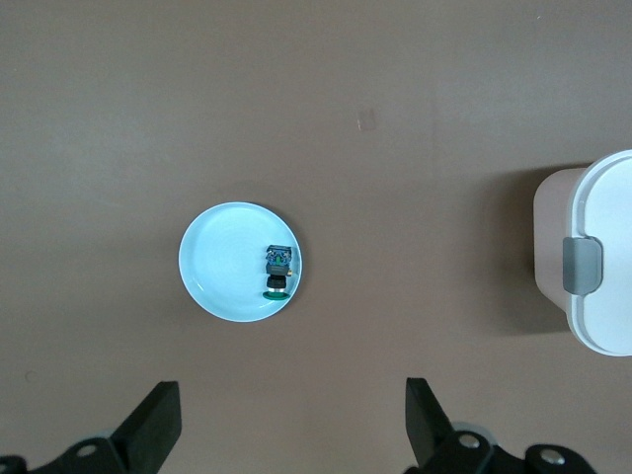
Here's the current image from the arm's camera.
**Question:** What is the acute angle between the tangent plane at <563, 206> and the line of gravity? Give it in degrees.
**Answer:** 15°.

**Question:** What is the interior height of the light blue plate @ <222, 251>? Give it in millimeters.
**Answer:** 14mm.

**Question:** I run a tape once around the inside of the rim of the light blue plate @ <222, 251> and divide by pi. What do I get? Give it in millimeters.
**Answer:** 166mm.

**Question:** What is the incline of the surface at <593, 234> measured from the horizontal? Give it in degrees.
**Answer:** 7°.

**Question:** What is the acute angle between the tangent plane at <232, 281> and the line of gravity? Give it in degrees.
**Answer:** 87°.

